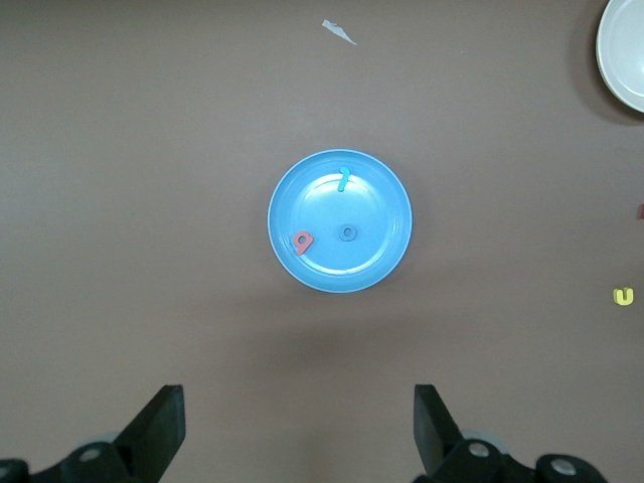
the blue plate at <338, 208> horizontal side vs hand: right
TCP vertical move in camera frame for the blue plate at <338, 208>: up
lens-to-blue plate at <338, 208> distance: 55 centimetres
